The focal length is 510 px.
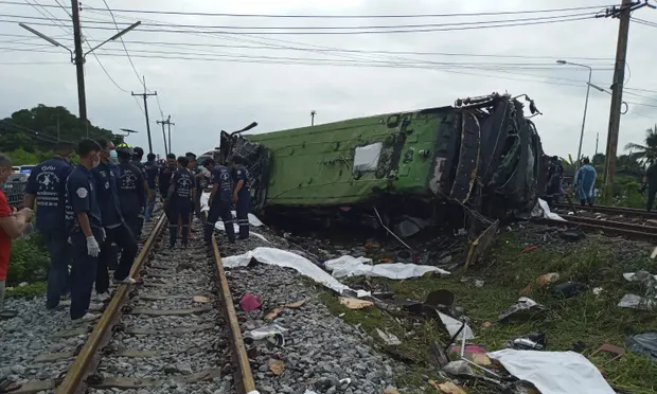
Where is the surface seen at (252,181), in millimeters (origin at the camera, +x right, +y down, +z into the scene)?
(-1940, -393, 13180)

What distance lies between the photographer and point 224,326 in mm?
4676

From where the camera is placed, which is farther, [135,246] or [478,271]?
[478,271]

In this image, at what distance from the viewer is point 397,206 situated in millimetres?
10367

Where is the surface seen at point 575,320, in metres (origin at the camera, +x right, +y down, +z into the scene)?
(2.70, 1.35, 5.62)

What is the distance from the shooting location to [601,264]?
6.46 metres

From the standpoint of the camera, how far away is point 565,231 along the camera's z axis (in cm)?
863

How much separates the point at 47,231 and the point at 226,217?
4384 millimetres

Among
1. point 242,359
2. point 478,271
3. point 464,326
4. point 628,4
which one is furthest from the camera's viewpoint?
point 628,4

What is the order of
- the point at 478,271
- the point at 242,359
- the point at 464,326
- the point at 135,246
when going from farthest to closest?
the point at 478,271 > the point at 135,246 > the point at 464,326 > the point at 242,359

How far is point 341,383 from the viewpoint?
3371 millimetres

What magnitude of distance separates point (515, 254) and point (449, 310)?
8.89 feet

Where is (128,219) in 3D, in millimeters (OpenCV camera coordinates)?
(-3021, 345, 7785)

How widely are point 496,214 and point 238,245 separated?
5085mm

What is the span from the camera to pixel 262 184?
12.9 m

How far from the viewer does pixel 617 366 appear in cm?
435

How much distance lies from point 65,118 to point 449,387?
52804 mm

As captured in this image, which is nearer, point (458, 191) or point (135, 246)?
point (135, 246)

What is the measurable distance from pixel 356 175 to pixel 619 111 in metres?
10.3

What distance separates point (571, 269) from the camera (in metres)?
6.50

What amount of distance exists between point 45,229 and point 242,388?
9.76 ft

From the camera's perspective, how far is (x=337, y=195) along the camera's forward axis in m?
10.8

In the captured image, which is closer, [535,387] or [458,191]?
[535,387]
